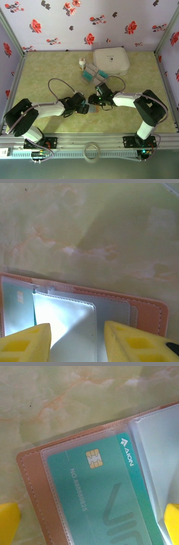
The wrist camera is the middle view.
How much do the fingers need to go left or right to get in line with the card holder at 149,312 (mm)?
The arm's lateral step to align the jaws with the card holder at 149,312 is 41 millimeters right.
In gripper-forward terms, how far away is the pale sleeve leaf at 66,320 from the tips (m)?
Ignoring sideways offset, the pale sleeve leaf at 66,320 is ahead of the fingertips along the approach axis by 0.016 meters.
